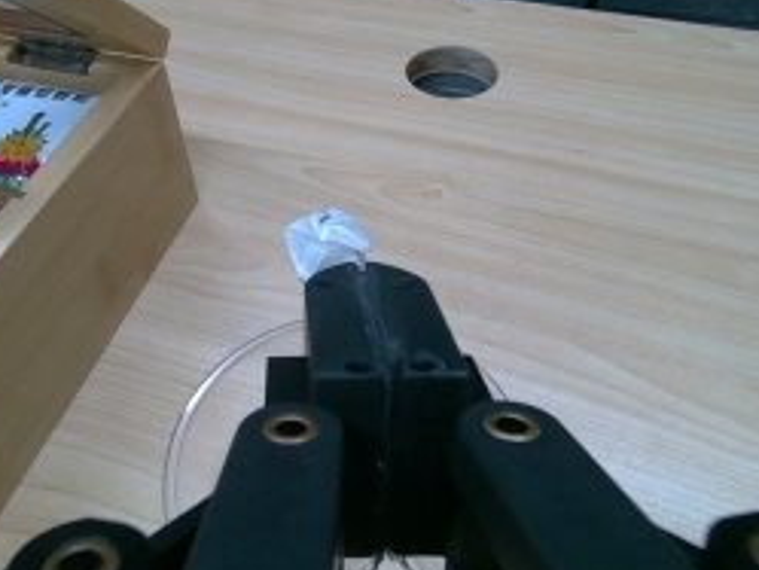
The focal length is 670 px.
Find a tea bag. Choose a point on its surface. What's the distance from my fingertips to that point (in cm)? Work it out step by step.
Where the fingertips would meet: at (359, 309), depth ~ 11.2 cm
Tea bag: at (327, 239), depth ~ 14.8 cm
Ahead = object depth - fingertip depth = 14.8 - 11.2 = 3.6 cm
Right of the fingertips ~ -0.4 cm
Down from the fingertips ~ -1.4 cm
Straight-line distance = sqrt(ahead**2 + right**2 + down**2) = sqrt(3.6**2 + (-0.4)**2 + (-1.4)**2) = 3.9 cm
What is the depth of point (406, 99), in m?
0.351
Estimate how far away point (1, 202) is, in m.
0.213
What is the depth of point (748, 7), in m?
1.592
